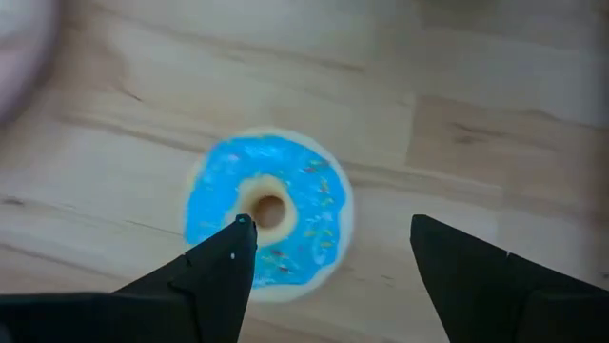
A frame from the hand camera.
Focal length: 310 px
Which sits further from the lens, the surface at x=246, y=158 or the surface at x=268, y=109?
the surface at x=268, y=109
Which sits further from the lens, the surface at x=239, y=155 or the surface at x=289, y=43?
the surface at x=289, y=43
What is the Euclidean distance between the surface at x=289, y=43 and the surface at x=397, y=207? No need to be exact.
~11 centimetres
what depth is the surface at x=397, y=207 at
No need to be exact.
~16 centimetres
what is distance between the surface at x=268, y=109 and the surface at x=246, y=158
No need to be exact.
~4 centimetres
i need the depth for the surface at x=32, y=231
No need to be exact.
~17 centimetres
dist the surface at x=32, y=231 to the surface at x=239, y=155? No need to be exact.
~13 centimetres
